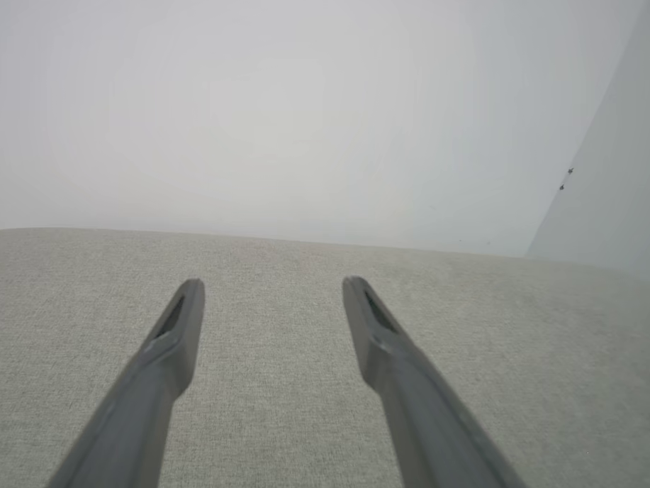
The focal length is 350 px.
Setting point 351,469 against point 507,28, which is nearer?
point 351,469

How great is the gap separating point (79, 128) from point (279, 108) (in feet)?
1.03

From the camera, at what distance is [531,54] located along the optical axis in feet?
2.06

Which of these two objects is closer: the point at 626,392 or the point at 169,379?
the point at 169,379

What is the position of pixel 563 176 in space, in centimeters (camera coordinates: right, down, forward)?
(48.1, -13.9, 76.7)

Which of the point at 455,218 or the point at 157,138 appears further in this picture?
the point at 455,218

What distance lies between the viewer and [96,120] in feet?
1.59

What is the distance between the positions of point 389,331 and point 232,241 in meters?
0.40

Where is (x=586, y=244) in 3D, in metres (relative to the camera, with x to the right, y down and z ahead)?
(0.579, 0.000, 0.853)

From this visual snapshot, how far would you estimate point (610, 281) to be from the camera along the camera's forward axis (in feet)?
1.86

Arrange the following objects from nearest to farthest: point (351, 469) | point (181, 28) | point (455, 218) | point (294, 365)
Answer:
point (351, 469) < point (294, 365) < point (181, 28) < point (455, 218)

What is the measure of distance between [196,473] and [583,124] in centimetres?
85.4

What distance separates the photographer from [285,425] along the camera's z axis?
233 millimetres

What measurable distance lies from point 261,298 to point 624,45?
79.3 cm

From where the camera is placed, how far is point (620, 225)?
0.80 m

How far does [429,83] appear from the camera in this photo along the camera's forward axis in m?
0.60

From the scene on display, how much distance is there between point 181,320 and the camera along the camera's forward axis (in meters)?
0.08

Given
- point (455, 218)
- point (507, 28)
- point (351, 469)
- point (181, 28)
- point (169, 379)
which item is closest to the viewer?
point (169, 379)

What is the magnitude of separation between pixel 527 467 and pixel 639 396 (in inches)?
6.37

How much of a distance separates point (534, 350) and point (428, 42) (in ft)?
1.55

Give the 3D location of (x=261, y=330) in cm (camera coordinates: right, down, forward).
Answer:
(-5.6, 7.5, 30.5)

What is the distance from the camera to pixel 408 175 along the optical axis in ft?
2.21

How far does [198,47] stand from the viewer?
480 mm
